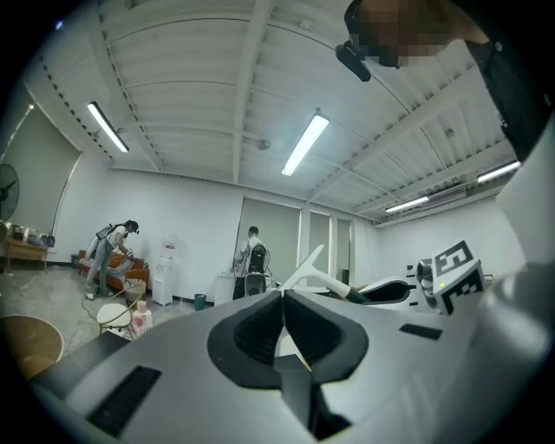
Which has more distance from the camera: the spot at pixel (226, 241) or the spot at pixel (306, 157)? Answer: The spot at pixel (226, 241).
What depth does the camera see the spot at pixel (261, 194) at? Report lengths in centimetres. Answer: 320 centimetres.
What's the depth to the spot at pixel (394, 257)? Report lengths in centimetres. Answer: 351 centimetres.
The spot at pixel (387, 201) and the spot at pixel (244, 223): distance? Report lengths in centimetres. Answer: 358 centimetres.
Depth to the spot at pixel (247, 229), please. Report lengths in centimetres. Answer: 296 centimetres.
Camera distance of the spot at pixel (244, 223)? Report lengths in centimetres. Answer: 296 centimetres.
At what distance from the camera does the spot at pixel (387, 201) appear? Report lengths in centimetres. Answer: 273 centimetres.
